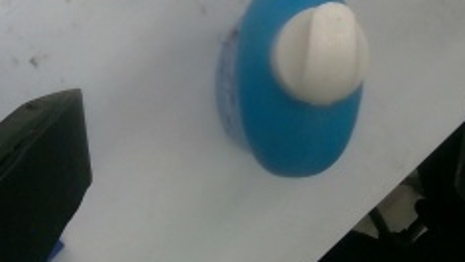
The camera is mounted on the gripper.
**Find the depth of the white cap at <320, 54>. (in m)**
Approximately 0.137 m

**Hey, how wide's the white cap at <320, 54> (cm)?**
Approximately 3.2 cm

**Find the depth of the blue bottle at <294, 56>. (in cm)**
Approximately 14.1 cm

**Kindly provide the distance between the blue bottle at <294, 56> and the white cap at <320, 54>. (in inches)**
Approximately 0.3 in

